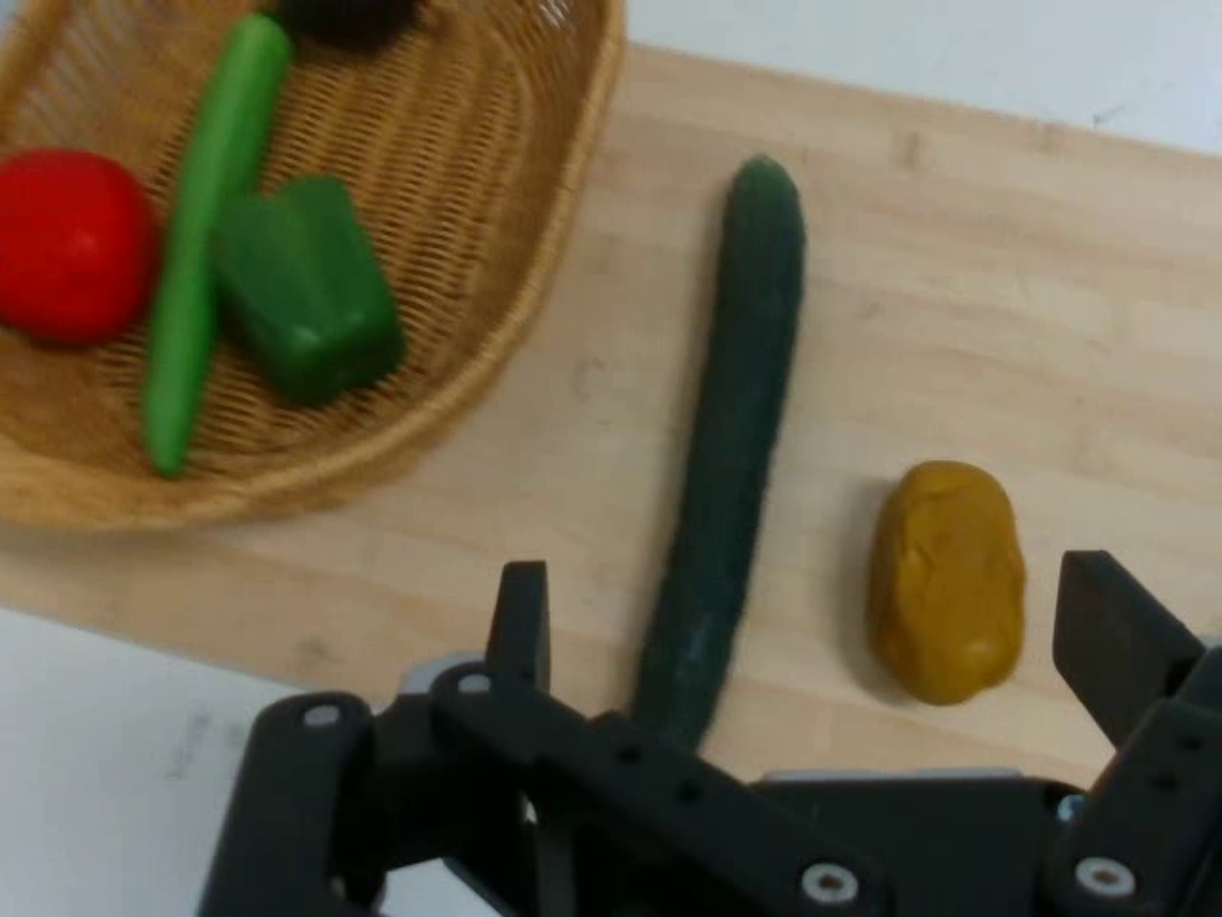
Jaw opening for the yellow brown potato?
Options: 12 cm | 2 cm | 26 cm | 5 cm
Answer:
5 cm
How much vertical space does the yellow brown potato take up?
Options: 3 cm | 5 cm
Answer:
5 cm
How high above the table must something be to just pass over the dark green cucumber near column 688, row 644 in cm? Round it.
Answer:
4 cm.
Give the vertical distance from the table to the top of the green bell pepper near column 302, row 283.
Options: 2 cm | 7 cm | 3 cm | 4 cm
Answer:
7 cm
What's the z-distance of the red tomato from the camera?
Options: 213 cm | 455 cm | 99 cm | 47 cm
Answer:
47 cm
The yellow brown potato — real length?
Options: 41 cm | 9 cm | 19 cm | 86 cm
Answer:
9 cm
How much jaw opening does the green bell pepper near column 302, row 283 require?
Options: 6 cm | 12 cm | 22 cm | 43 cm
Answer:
6 cm
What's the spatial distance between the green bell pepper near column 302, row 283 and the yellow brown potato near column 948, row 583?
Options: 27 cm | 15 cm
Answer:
27 cm
